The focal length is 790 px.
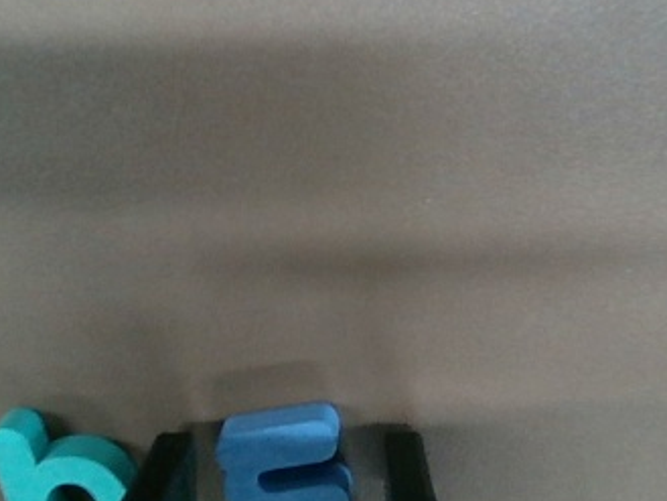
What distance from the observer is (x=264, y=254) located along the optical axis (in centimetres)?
14.7

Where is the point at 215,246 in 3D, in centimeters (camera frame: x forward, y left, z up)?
(14.7, 2.2, 0.1)

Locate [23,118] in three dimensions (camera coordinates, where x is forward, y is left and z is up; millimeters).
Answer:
(140, 56, 24)

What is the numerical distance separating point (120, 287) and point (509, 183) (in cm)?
7.5

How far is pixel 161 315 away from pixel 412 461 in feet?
0.18

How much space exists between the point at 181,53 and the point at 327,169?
33 mm

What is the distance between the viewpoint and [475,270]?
147 mm

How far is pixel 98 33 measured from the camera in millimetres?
135

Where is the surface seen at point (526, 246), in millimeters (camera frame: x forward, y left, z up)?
(145, -36, 1)

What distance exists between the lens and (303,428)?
15.2 cm

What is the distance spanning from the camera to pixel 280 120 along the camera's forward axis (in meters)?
0.14

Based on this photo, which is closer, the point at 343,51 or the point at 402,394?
the point at 343,51

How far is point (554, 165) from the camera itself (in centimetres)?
14.0

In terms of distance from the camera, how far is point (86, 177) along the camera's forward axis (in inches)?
5.65

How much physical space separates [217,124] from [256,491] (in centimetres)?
7.1

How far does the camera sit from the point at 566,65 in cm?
13.4

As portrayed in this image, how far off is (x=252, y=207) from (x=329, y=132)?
0.065 feet

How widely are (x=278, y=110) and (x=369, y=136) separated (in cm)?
1.7

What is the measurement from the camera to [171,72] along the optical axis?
137 mm

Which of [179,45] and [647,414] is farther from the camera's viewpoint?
[647,414]
